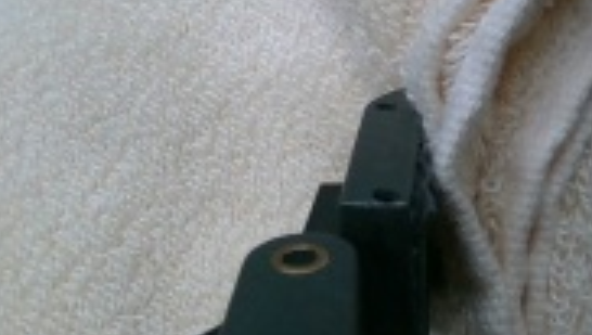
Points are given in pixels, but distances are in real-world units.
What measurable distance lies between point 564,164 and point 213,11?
6.2 centimetres

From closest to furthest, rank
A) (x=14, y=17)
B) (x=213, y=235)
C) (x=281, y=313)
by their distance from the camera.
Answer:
1. (x=281, y=313)
2. (x=213, y=235)
3. (x=14, y=17)

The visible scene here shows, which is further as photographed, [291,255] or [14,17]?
[14,17]

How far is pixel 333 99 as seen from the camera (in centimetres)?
10.4

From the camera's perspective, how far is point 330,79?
0.344 ft

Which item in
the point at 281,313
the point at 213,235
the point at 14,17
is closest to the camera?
the point at 281,313

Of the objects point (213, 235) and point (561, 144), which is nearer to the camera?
point (561, 144)

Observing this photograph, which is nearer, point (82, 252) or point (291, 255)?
point (291, 255)

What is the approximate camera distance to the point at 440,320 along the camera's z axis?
8.6cm

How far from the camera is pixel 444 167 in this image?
82 mm

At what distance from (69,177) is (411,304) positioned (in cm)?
6.4

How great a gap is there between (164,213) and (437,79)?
0.150 feet

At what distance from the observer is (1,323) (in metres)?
0.11

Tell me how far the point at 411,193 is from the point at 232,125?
0.134 feet

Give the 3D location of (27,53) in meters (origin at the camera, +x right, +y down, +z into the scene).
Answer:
(-0.045, -0.020, 0.132)

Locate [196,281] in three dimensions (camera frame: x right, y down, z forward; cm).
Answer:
(-1.3, 1.5, 10.4)

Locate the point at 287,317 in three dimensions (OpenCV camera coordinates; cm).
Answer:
(0.0, 1.3, 6.4)

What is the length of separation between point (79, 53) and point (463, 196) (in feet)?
0.24

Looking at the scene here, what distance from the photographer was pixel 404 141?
84mm

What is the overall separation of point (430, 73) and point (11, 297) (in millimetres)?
70

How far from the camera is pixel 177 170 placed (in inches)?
4.33

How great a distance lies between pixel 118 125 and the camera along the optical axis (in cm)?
11.8

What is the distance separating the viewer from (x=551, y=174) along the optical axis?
0.269ft
